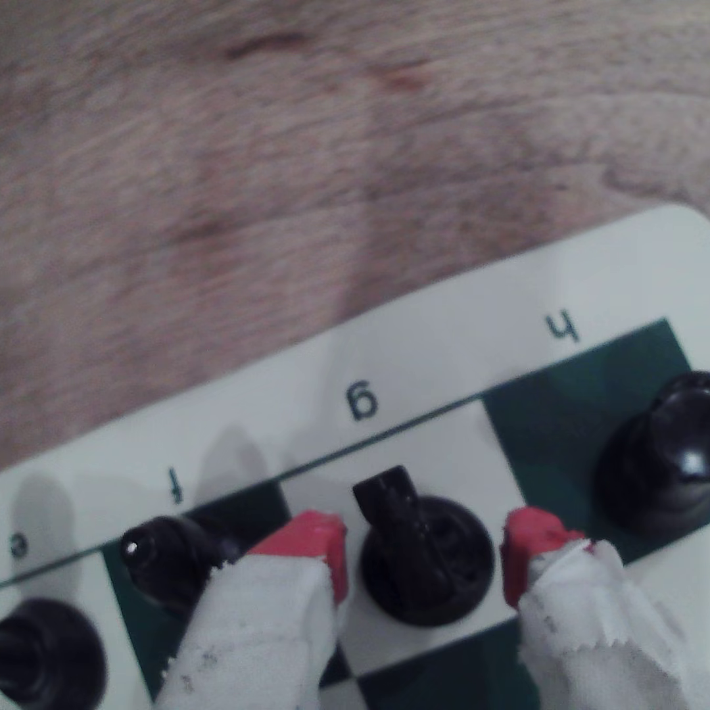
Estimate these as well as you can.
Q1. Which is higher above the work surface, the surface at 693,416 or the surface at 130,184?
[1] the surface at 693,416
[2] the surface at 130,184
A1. 1

